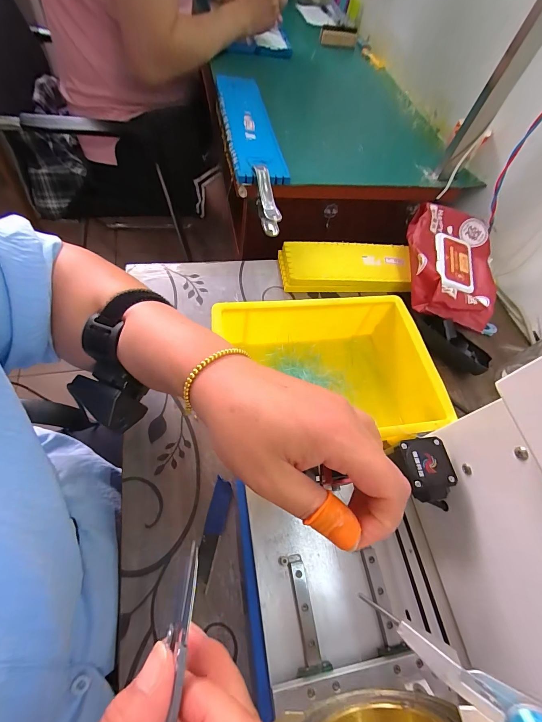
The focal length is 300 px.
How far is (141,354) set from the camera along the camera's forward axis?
0.687 ft

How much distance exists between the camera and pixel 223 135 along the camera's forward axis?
0.574 meters

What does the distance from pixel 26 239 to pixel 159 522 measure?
274mm

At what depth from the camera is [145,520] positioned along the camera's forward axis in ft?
0.959

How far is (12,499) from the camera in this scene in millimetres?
174

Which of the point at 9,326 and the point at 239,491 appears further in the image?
the point at 239,491

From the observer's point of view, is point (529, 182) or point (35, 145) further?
point (35, 145)

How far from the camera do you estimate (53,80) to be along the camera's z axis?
3.611 feet

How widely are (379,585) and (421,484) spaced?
114 millimetres

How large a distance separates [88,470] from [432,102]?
1.188 meters

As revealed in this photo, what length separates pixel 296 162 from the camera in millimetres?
1216

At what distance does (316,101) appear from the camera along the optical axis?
104.1cm

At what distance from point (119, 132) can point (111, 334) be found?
88.7cm

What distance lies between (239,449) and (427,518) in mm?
239

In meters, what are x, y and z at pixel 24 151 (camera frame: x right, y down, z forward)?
(-0.658, -0.550, 0.825)

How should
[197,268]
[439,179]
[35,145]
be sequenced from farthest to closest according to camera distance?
[35,145] > [439,179] > [197,268]

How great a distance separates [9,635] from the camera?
0.147 m

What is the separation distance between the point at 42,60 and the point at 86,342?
1.519 metres

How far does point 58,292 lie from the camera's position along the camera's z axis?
0.807 feet

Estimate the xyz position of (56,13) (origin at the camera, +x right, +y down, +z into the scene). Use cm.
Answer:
(-50.2, -80.0, 74.9)

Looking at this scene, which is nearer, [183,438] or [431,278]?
[183,438]

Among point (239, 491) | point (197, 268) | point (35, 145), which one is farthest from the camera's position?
point (35, 145)

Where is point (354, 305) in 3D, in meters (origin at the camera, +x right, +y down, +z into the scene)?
(0.104, -0.066, 0.393)
